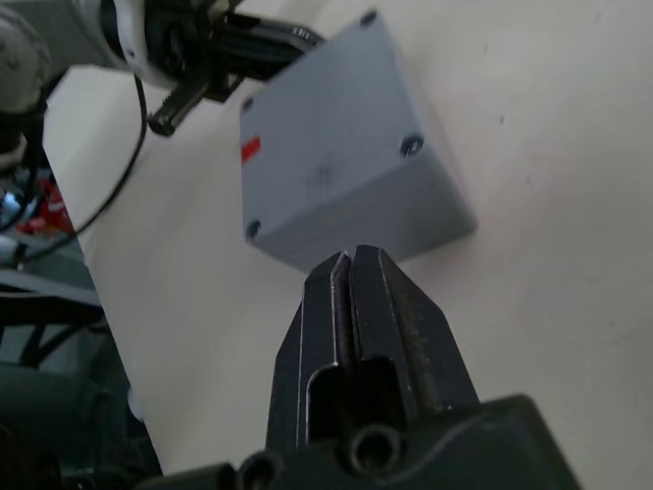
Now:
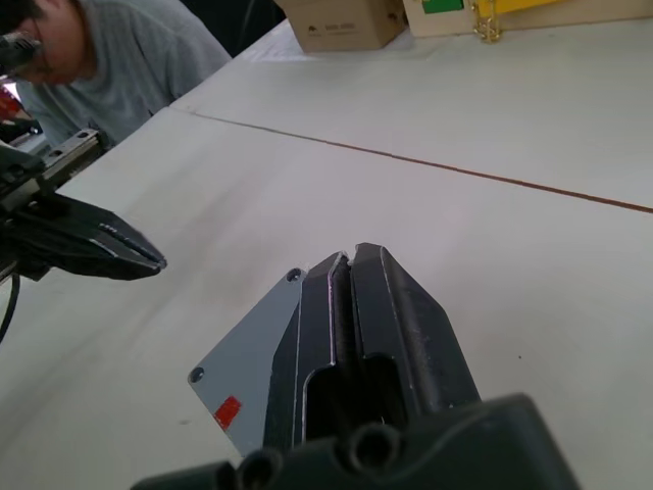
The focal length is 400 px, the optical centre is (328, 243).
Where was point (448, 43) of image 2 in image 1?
out of view
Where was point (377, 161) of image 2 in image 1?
out of view
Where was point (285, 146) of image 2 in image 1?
out of view
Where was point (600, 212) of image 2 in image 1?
out of view
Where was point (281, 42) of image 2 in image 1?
out of view
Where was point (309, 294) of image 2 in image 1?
on the gripper
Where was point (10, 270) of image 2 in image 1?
moved
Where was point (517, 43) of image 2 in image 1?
out of view
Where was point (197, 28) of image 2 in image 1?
out of view
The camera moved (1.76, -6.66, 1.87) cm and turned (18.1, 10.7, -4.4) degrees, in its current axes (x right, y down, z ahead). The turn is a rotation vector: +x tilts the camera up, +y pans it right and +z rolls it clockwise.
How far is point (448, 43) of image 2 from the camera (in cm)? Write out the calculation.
Match in image 1: out of view, so can't triangulate
Depth ≈ 42.7 cm
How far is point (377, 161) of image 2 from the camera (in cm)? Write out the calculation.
Match in image 1: out of view, so can't triangulate
Depth ≈ 31.8 cm
